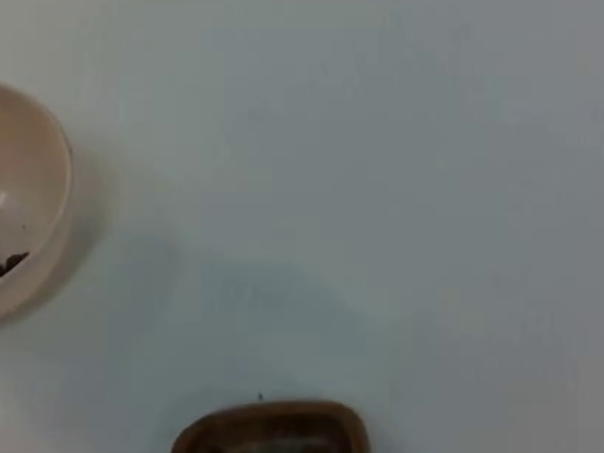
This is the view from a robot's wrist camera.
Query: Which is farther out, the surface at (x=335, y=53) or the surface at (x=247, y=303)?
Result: The surface at (x=335, y=53).
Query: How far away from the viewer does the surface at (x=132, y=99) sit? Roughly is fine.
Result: Approx. 57 centimeters.
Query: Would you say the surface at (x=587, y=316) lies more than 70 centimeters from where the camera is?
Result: No.
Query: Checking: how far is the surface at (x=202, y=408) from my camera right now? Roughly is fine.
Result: Approx. 46 centimeters.
